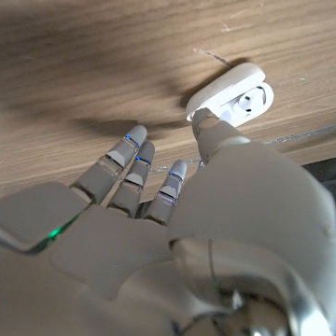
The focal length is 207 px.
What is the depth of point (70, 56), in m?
0.111
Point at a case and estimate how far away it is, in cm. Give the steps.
Pixel: (237, 93)
Opposite edges: (217, 79), (239, 124)
Span in the image = √((239 − 217)² + (124 − 79)²) = 50 px
Physical span ≈ 3.5 cm
Distance = focal length × physical span ÷ span in the image = 207 × 3.5 ÷ 50 = 14.5 cm
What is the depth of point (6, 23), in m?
0.090
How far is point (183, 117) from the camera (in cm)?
19.5
